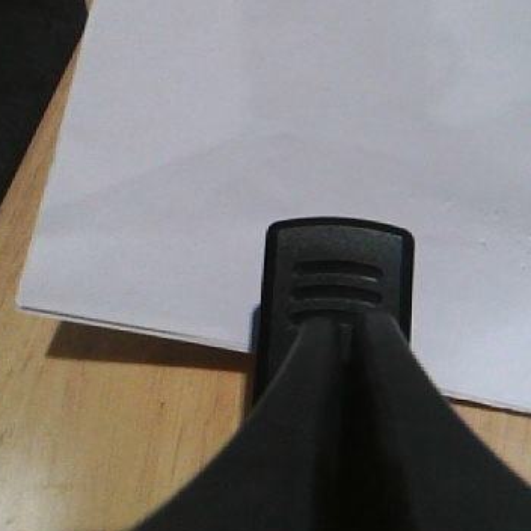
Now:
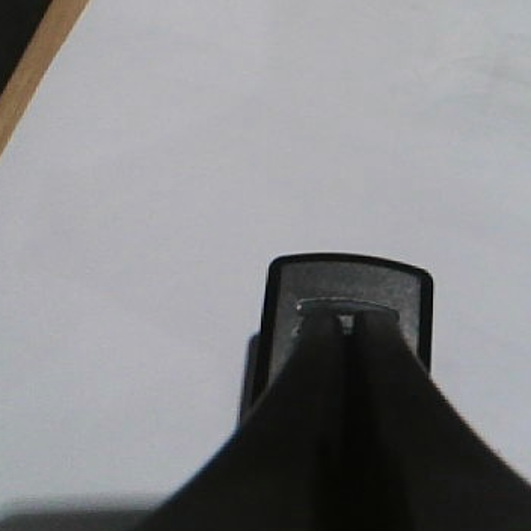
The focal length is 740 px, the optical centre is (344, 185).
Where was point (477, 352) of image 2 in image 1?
[457, 310]
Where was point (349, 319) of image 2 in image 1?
on the gripper
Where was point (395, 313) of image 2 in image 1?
[377, 260]
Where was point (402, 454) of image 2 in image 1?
on the gripper
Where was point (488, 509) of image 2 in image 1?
on the gripper
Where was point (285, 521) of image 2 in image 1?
on the gripper
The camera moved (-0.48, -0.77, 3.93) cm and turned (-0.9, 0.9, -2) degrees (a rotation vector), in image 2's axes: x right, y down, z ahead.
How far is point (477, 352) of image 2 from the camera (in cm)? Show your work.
Match in image 1: (457, 310)
Lens distortion: small
Without the rotation = (457, 310) rotated by (0.9, -0.9, 2) degrees = (441, 301)
Disparity in y = 301 - 352 = -51 px
Pixels from centre = 301 - 185 = 116 px
Depth = (focal length * move down - pixels from centre * move ahead) / disparity = (740 * (-0.77) - 116 * 3.93) / (-51) = (-569.8 - 455.88) / (-51) = -1025.68 / (-51) = 20.1 cm
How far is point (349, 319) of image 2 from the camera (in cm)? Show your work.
Match in image 1: it moves with the camera, so can't triangulate
Depth by eye ≈ 11.4 cm
